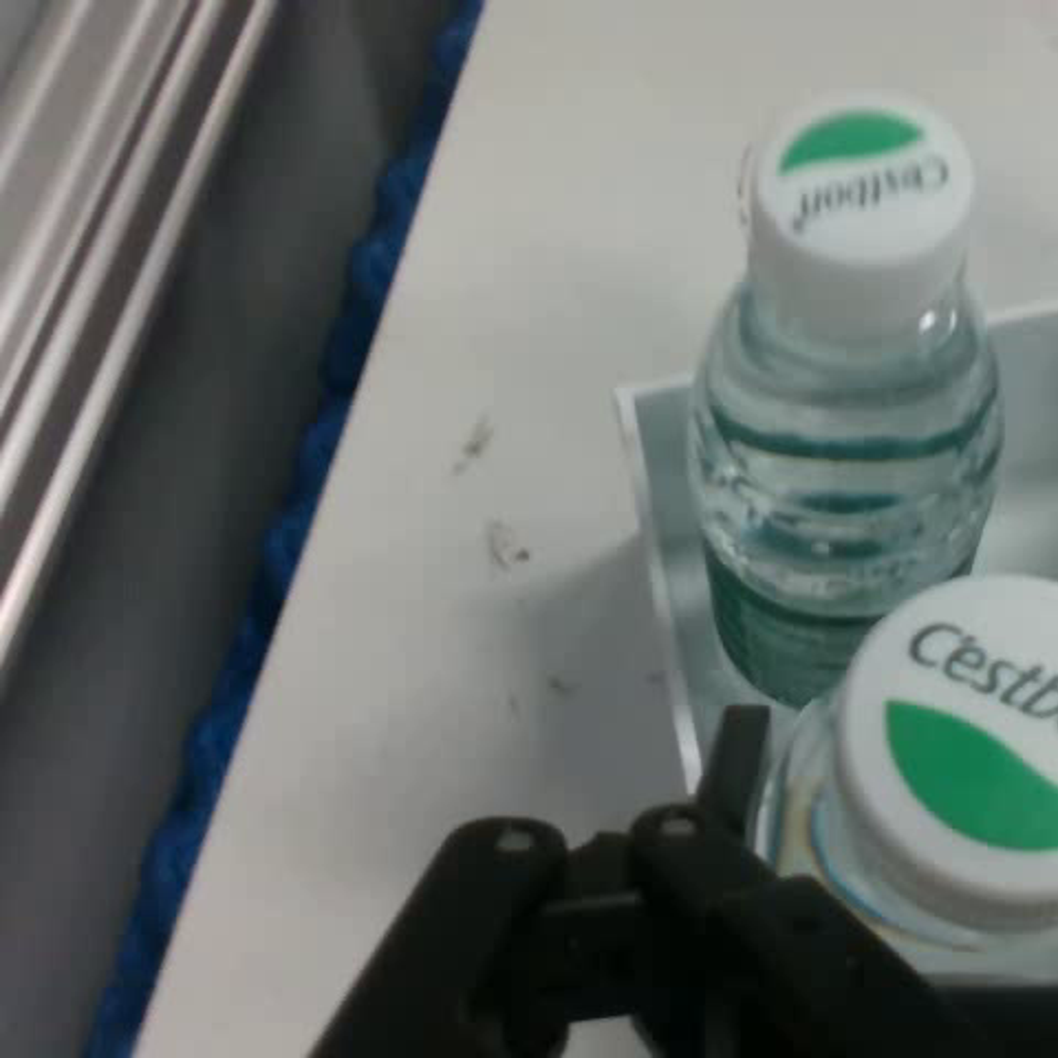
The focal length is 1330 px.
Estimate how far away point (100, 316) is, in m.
0.510
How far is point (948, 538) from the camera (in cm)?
25.1
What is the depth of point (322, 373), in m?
0.703
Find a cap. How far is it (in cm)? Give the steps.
Position in the image: (1010, 721)
Edge pixels: (1011, 576), (1011, 929)
Apparent size = 929 - 576 = 353 px
True size ≈ 3.9 cm
Depth = focal length × true size / apparent size = 1330 × 3.9 / 353 = 14.7 cm
